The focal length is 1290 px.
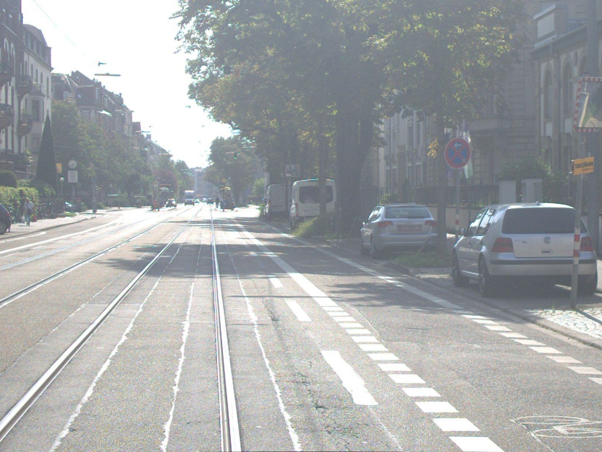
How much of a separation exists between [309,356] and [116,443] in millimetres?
4323

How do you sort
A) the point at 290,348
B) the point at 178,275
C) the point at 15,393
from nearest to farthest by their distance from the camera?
the point at 15,393 → the point at 290,348 → the point at 178,275

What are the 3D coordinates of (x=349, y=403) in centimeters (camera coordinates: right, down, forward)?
(36, 129, 950)

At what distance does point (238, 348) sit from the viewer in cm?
1263

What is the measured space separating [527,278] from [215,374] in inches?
362

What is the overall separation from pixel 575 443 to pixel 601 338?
6289 millimetres

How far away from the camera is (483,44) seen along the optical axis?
86.0ft

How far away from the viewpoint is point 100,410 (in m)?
8.79

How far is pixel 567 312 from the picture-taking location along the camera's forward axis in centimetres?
1693

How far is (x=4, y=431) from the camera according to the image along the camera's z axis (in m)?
8.21

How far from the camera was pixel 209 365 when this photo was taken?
442 inches

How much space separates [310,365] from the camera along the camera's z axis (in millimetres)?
11439

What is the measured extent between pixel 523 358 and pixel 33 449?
591cm

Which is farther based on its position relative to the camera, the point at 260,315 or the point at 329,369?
the point at 260,315

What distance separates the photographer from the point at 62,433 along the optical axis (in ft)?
26.5

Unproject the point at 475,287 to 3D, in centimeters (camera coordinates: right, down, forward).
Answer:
(291, 102, 2152)

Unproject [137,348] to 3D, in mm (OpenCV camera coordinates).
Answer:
(-1588, 1180, 12486)

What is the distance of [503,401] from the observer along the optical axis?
9.75m

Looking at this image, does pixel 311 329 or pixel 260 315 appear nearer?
pixel 311 329

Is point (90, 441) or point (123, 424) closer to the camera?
point (90, 441)

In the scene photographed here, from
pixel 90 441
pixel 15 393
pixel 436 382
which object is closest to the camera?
pixel 90 441

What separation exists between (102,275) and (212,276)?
1987 mm

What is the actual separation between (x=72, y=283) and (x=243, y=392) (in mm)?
12024
